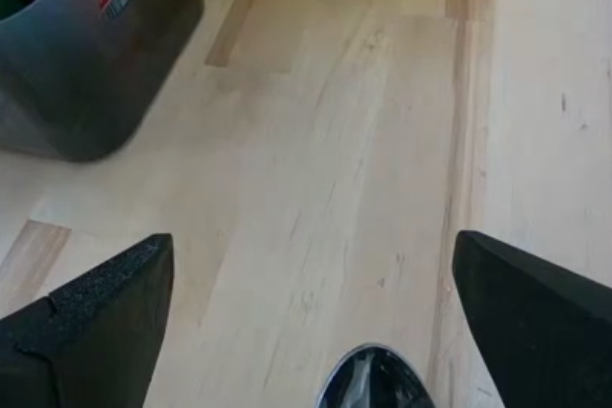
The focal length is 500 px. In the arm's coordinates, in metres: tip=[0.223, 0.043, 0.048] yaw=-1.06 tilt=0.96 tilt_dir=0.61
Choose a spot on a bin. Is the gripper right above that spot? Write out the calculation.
Bin: pixel (39, 83)
Going straight down, the gripper lands at: (330, 335)
Gap right in the image ≈ -0.097 m
Gap up in the image ≈ 0.079 m
Image right, in the arm's axes = (cos(yaw), sin(yaw)) = (cos(-1.06), sin(-1.06)) = (0.489, -0.872)
Image up, in the arm's axes = (-sin(yaw), cos(yaw)) = (0.872, 0.489)
Move = gap right * image right + gap up * image up = -0.097 * (0.489, -0.872) + 0.079 * (0.872, 0.489) = (0.021, 0.123) m
Goal = tip + move = (0.223, 0.043) + (0.021, 0.123) = (0.244, 0.166) m
Distance to move = sqrt(0.021^2 + 0.123^2) = 0.125 m
Lined up (within 0.02 m)? 0.125 >= 0.02, so no
